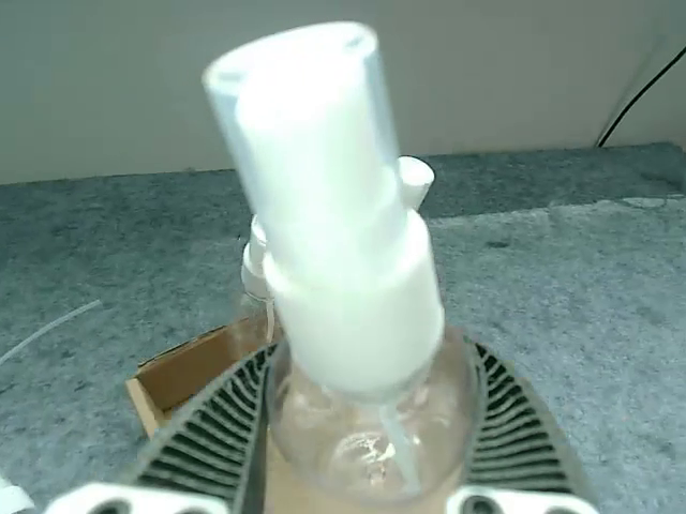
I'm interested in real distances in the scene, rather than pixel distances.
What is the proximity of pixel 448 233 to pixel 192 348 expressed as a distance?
0.226 meters

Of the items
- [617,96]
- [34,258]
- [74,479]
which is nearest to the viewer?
[74,479]

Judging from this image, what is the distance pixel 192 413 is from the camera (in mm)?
90

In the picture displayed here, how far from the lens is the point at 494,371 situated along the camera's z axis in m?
0.107

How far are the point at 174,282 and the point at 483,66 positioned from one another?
312 millimetres

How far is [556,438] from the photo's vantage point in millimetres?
88

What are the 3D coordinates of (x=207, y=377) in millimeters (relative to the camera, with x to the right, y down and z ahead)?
(-85, 69, 276)

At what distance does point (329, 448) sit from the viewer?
10.3 cm

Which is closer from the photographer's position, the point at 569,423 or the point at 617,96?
the point at 569,423

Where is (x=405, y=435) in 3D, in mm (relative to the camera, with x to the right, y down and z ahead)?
(10, 37, 101)

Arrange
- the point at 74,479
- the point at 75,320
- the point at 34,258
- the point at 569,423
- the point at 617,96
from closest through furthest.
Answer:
the point at 74,479 < the point at 569,423 < the point at 75,320 < the point at 34,258 < the point at 617,96

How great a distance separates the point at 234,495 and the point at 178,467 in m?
0.010

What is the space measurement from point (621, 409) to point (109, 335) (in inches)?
12.56

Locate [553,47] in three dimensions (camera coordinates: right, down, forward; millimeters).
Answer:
(172, -182, 421)

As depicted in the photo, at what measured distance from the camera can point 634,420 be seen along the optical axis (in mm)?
288

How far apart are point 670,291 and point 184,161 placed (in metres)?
0.411

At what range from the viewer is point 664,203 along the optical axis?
17.56 inches

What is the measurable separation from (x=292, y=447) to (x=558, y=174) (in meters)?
0.441

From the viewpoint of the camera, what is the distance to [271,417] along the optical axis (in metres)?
0.103

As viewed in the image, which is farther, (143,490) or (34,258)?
(34,258)

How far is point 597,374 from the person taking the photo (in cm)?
30.9

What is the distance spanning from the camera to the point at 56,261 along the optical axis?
351 mm

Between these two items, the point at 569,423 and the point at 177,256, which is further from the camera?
the point at 177,256
